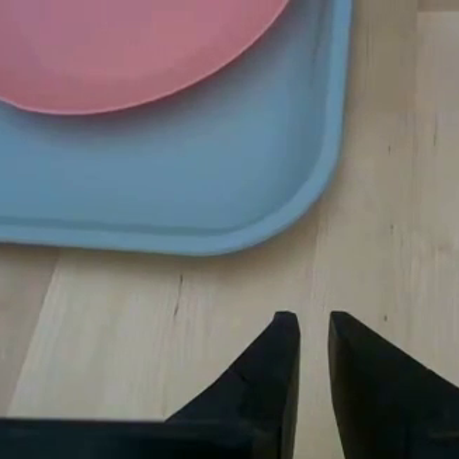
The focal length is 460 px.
**Question:** Is the claim 'the plate near column 108, row 51 is not on the right side of the photo' correct?
[a] yes
[b] no
**Answer:** [a]

**Question:** From the viewpoint of someone looking back toward the camera, is the plate near column 108, row 51 on their left or right?
[a] right
[b] left
**Answer:** [a]

